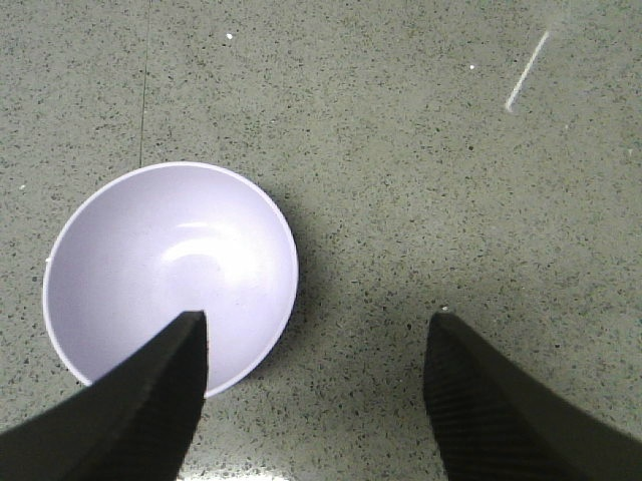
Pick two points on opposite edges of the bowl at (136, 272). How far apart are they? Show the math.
Real span ~ 13.6 cm
Edges: (46, 263), (296, 290)
Apparent span = sqrt((296 - 46)**2 + (290 - 263)**2) = 251 px
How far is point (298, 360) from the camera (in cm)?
30.5
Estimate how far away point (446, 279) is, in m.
0.324
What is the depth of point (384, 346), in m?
0.309
